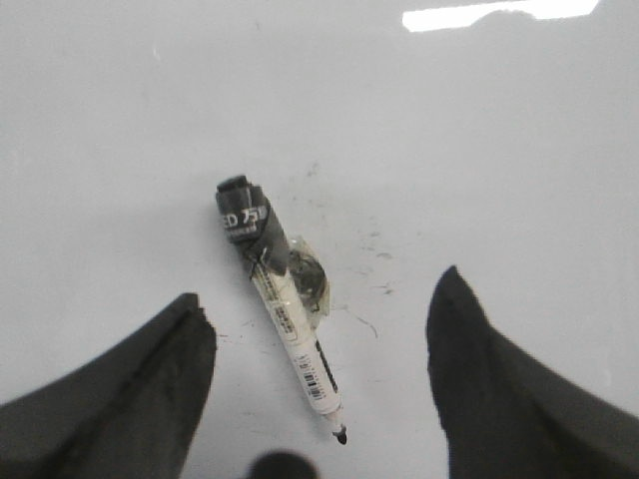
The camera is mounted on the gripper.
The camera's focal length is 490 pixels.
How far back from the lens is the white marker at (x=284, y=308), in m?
The depth is 0.208 meters.
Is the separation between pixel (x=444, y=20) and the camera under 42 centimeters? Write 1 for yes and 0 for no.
1
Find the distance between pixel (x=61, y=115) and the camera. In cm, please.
I'd estimate 21.2 centimeters.
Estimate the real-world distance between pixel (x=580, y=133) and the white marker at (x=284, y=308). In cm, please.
Around 14.1 centimeters, point to point.
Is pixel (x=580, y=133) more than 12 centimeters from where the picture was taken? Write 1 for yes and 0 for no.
1
